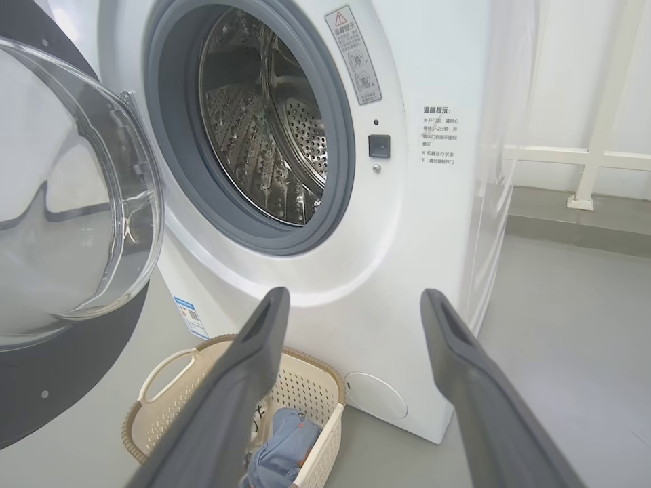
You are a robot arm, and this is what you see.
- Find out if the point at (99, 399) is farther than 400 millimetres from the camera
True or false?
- True
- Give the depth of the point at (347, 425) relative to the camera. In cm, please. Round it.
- 55 centimetres
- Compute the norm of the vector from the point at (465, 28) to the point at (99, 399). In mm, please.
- 854 millimetres
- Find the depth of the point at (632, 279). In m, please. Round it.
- 0.79 metres
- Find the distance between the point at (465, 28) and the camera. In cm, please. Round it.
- 24 centimetres
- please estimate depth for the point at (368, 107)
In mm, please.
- 324 millimetres
